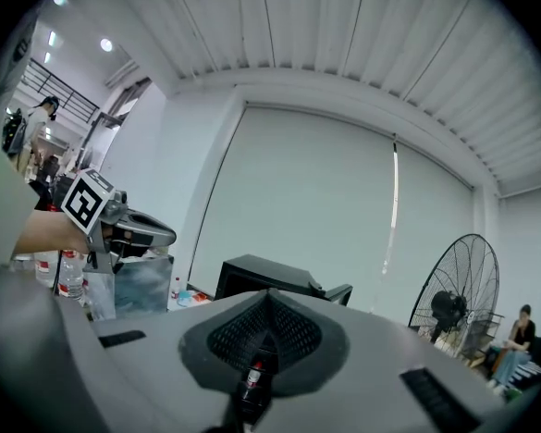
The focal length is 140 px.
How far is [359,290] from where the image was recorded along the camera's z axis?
95.4cm

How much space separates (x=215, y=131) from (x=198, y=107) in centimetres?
48.3

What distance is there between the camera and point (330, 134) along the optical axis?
115.0cm

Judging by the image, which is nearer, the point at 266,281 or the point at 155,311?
the point at 266,281

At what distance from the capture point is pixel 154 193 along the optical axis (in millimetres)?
1051

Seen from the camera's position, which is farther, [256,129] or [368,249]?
[256,129]

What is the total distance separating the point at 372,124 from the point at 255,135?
47.35 inches

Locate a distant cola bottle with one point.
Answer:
[251,382]

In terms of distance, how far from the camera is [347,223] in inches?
40.88

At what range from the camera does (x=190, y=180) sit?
101.5 centimetres

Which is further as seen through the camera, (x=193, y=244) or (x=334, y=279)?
(x=193, y=244)

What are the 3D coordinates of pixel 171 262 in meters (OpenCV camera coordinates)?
(-0.755, 0.347, 0.909)

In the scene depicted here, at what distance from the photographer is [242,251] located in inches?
43.69

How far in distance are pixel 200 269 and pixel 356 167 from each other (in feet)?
5.471

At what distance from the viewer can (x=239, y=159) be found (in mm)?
1217

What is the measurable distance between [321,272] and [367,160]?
3.531 ft

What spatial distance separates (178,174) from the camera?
1.041 metres

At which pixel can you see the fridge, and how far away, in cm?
(264,277), 45.8 cm

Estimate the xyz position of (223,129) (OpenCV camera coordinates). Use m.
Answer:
(-0.428, -0.786, 1.120)
